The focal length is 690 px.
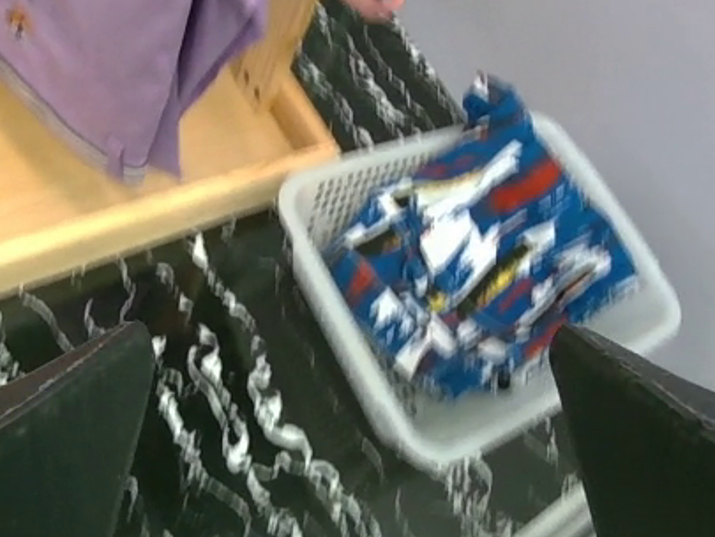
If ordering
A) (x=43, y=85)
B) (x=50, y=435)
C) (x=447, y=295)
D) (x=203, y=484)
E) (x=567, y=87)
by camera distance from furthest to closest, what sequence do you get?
(x=567, y=87), (x=447, y=295), (x=203, y=484), (x=43, y=85), (x=50, y=435)

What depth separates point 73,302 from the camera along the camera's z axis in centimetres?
56.0

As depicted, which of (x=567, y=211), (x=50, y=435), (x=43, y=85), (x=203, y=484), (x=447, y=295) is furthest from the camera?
(x=567, y=211)

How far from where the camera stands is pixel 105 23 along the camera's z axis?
40.1 cm

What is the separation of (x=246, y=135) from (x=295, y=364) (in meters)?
0.24

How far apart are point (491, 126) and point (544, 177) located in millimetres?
81

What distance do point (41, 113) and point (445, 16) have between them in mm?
518

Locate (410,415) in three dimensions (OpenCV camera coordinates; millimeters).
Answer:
(48, 132, 620)

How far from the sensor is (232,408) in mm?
568

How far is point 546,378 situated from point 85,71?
1.496ft

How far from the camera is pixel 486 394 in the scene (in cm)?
62.9

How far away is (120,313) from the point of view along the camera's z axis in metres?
0.57

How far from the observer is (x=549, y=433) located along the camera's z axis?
67.3 centimetres

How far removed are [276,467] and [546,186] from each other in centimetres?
37.0

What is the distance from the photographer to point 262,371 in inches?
23.37

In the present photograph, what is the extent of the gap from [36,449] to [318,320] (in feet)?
1.77

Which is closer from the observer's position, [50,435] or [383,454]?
[50,435]

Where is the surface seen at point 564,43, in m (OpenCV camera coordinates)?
(0.224, -0.244, 0.736)

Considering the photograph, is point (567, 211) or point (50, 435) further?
point (567, 211)

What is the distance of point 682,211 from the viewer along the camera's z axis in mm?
693

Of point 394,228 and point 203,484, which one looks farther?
point 394,228

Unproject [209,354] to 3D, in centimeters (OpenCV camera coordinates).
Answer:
(-12.5, 7.2, 58.3)

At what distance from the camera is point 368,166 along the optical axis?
60.6 centimetres
